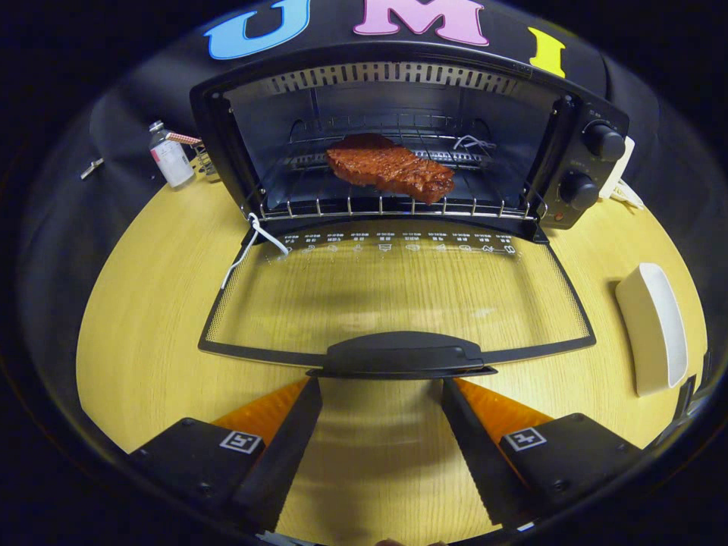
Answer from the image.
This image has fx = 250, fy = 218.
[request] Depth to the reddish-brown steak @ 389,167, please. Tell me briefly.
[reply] Looks like 15.0 centimeters.
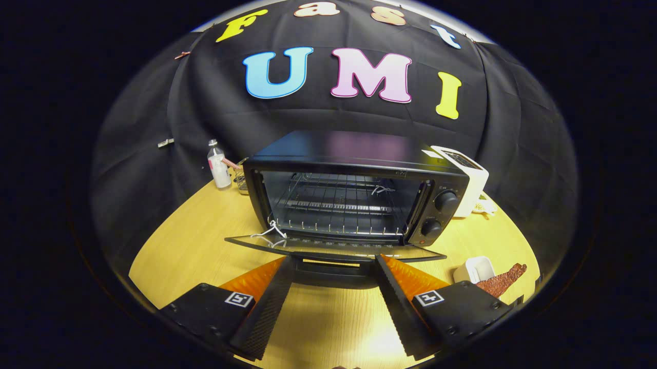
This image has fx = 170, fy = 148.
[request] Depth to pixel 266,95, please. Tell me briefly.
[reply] Looks like 56.9 centimeters.
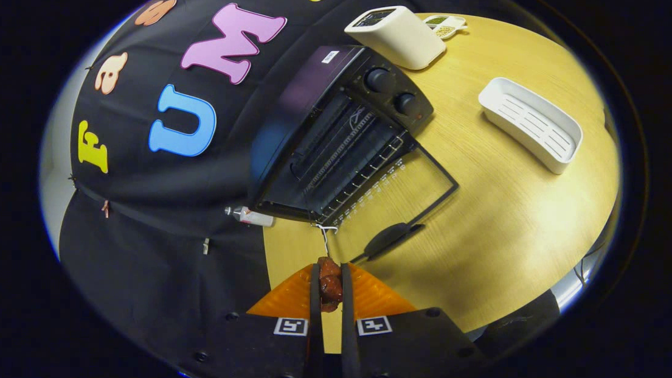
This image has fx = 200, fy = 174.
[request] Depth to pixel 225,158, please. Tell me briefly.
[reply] Looks like 75.8 centimeters.
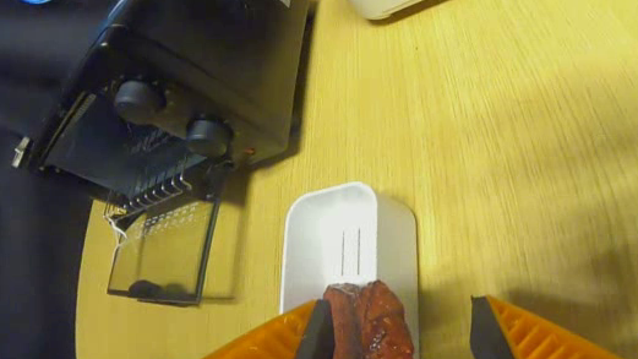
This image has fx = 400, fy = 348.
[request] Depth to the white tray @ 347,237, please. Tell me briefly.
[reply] Looks like 24.9 centimeters.
